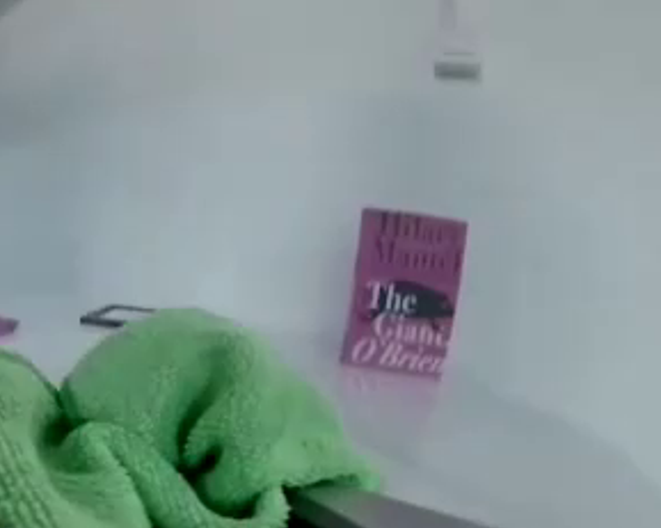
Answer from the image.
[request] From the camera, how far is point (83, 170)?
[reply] It's about 84.8cm away.
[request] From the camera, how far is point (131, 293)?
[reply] It's about 79.9cm away.
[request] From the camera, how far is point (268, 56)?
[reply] It's about 74.7cm away.
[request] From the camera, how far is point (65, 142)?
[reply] It's about 87.0cm away.
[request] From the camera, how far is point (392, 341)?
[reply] It's about 55.5cm away.
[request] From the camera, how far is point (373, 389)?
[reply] It's about 47.9cm away.
